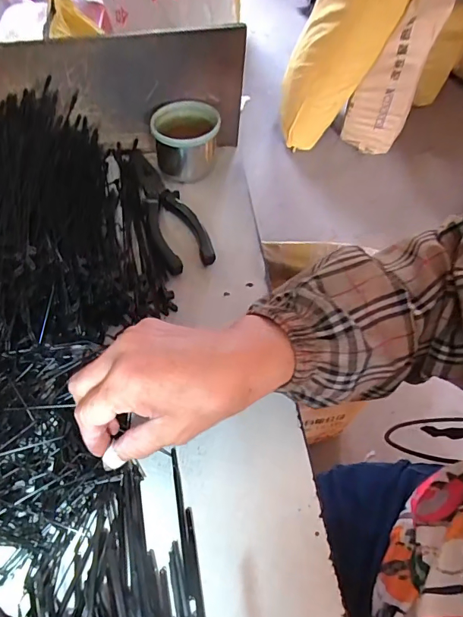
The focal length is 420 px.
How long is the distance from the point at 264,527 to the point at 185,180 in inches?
14.20

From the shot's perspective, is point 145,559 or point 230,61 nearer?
point 145,559

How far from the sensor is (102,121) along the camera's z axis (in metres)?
0.495

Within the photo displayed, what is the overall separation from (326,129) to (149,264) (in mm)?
1715

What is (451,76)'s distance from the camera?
2250 millimetres

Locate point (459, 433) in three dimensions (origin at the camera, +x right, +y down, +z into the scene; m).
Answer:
(0.246, 0.143, 0.483)

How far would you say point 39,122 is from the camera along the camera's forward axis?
0.413 m

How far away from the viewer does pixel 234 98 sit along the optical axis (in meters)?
0.525

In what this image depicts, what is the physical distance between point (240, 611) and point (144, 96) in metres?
0.479

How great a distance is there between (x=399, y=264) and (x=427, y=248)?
2.1 cm

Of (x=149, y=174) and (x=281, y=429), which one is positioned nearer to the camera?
(x=281, y=429)

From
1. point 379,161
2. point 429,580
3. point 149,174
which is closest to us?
point 429,580

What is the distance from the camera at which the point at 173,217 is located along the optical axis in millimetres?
455

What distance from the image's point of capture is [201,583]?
0.244m

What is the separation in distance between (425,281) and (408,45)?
5.536 feet

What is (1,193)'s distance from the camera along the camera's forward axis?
1.177 feet

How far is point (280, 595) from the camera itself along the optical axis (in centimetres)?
23.9

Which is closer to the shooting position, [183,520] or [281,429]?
[183,520]

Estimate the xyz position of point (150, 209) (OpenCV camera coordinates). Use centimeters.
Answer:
(-8.6, -9.5, 44.4)

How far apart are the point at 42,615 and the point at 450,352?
313 millimetres

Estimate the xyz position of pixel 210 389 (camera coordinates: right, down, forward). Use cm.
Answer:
(-1.4, 4.8, 24.0)

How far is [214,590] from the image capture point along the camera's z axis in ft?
0.792

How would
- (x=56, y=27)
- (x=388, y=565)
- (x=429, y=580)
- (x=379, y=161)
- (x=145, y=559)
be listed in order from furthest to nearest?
1. (x=379, y=161)
2. (x=56, y=27)
3. (x=388, y=565)
4. (x=429, y=580)
5. (x=145, y=559)
